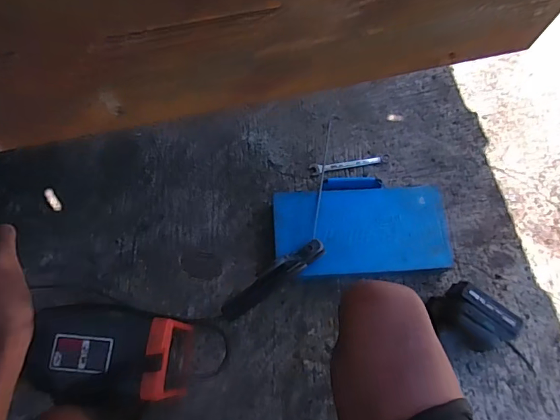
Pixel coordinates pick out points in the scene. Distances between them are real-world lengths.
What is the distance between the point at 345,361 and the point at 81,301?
48.0 centimetres

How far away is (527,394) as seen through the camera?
715 millimetres

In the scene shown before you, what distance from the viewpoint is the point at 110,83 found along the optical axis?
0.733ft

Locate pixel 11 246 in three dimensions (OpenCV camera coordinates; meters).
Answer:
(-0.243, 0.033, 0.399)

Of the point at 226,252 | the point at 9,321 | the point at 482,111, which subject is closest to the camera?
the point at 9,321

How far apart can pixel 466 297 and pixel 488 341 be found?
7.4 centimetres

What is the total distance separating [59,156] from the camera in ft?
2.778

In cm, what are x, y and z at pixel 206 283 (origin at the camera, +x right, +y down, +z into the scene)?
(-13.1, 12.9, 78.2)

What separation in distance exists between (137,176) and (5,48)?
682 millimetres

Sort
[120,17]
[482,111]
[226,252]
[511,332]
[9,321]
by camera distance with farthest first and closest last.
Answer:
[482,111] > [226,252] > [511,332] > [9,321] > [120,17]

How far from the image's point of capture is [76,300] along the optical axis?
75.4cm

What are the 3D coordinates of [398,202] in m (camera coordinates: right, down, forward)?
(0.212, -0.013, 0.788)

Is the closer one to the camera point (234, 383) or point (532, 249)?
point (234, 383)

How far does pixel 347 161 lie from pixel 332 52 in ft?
2.052

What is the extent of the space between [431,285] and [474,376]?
0.160 metres

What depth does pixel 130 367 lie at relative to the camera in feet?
2.415

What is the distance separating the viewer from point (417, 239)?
0.764m

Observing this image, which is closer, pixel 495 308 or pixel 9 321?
pixel 9 321

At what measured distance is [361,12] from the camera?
0.702 ft

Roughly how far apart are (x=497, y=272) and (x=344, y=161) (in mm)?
341

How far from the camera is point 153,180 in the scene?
0.848m

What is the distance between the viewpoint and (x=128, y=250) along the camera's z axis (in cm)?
80.3

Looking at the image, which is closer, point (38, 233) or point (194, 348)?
point (194, 348)
